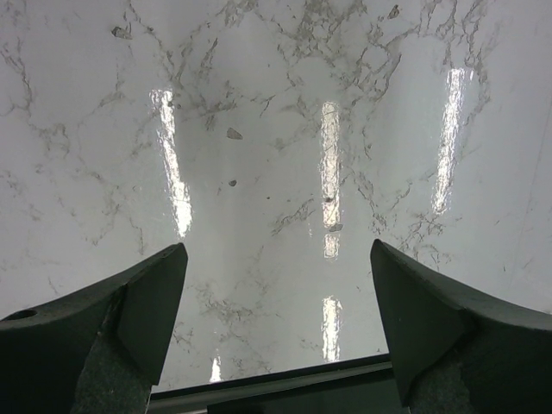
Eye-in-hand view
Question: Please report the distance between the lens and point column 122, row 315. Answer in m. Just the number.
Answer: 0.09

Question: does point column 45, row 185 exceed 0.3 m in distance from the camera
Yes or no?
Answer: No.

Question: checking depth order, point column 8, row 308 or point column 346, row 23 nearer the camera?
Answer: point column 346, row 23

